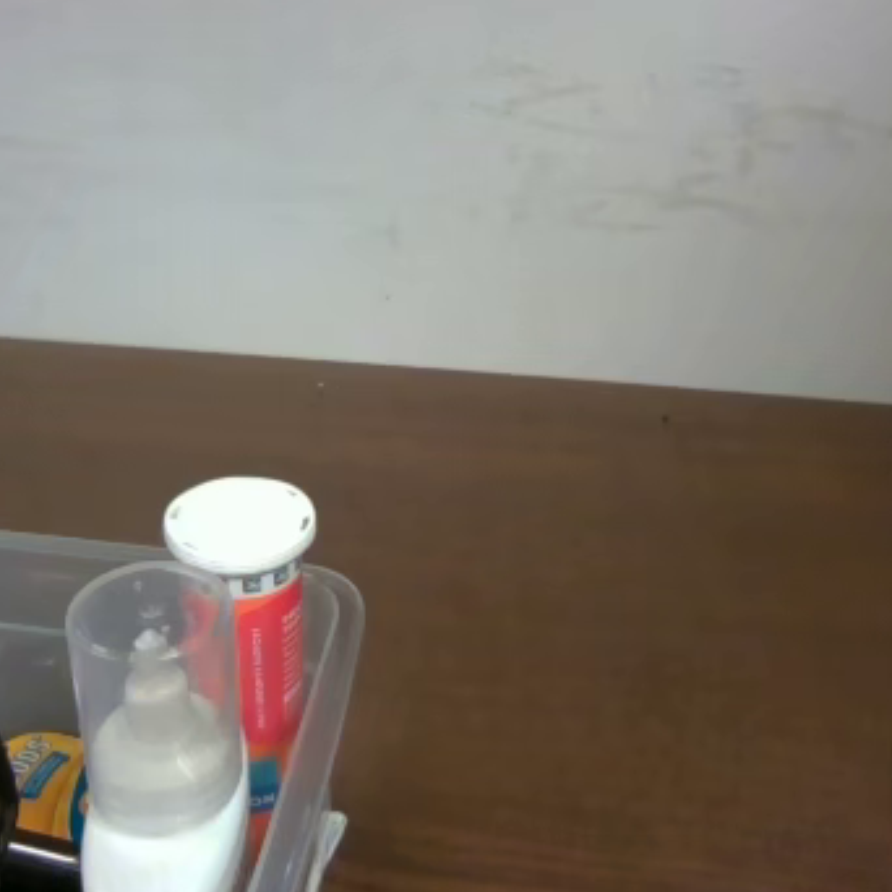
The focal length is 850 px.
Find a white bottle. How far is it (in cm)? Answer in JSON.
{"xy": [152, 645], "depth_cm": 15.3}
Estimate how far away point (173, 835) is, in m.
0.162
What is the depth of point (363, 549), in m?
0.426
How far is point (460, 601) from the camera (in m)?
0.393
